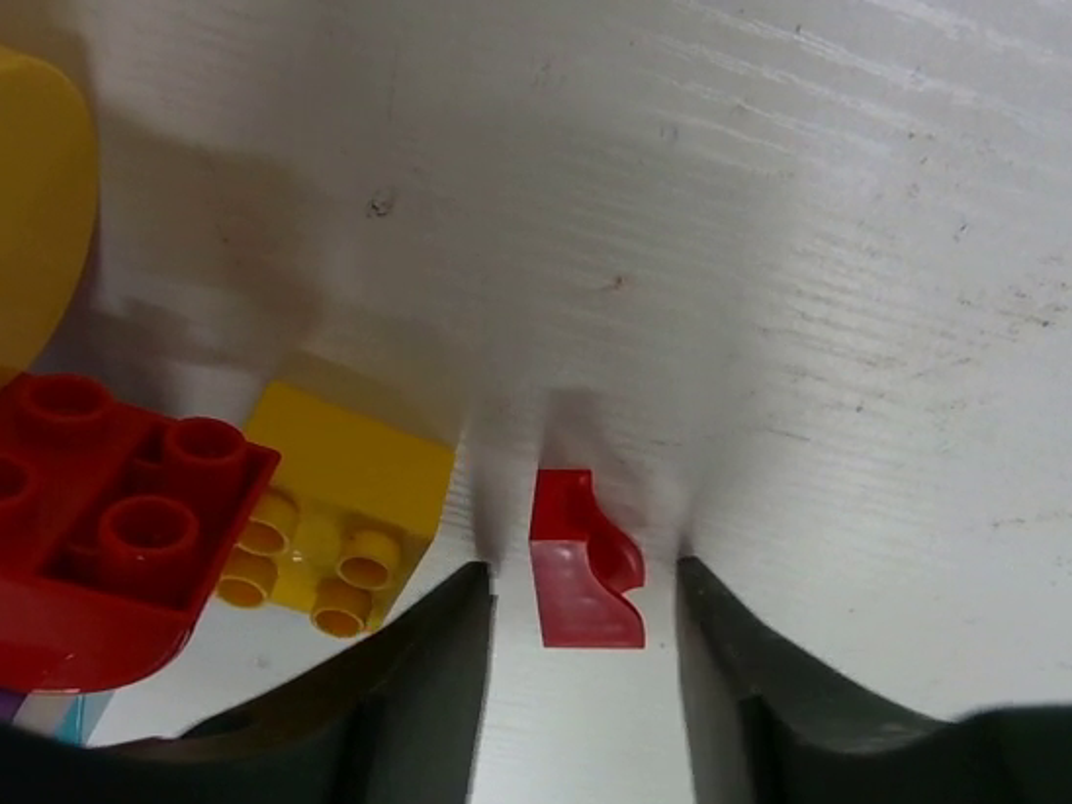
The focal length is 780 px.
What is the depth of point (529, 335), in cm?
11.3
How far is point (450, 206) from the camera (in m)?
0.10
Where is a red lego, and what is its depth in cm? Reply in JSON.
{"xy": [94, 611], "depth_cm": 8.0}
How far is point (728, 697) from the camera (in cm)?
8.4
